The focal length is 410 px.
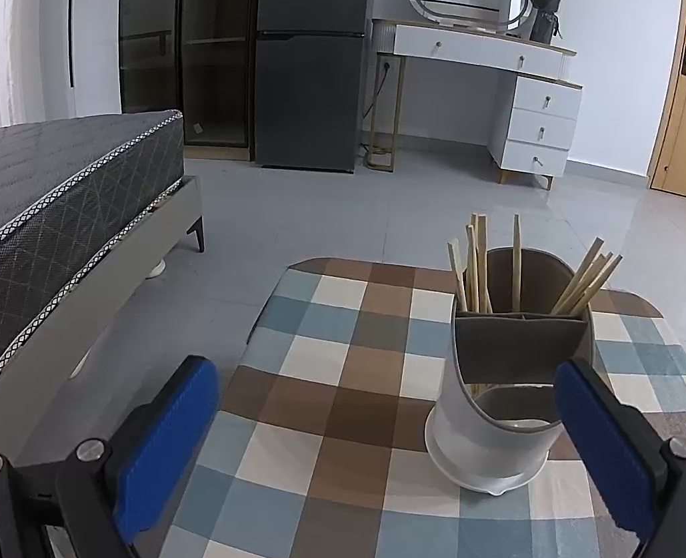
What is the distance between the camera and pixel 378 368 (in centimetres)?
43.4

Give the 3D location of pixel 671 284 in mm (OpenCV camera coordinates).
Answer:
(1245, 46, 1202)

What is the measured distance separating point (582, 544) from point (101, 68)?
8.445ft

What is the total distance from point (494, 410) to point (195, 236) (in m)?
1.262

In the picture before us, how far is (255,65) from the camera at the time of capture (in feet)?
5.325

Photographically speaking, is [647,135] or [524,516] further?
[647,135]

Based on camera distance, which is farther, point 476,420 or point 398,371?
point 398,371

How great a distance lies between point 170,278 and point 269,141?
95.7 centimetres

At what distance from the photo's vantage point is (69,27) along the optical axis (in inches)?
64.25

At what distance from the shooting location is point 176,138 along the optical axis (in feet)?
3.342

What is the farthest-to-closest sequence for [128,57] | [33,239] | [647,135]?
[647,135]
[128,57]
[33,239]

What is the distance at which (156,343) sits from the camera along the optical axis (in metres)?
0.917

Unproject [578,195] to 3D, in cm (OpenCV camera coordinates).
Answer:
(123.3, -42.6, 187.7)

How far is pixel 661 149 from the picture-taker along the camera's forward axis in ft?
6.526

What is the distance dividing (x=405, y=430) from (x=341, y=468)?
0.073 metres

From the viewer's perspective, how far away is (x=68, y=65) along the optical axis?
1.761 metres

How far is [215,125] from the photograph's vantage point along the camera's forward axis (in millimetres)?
1918
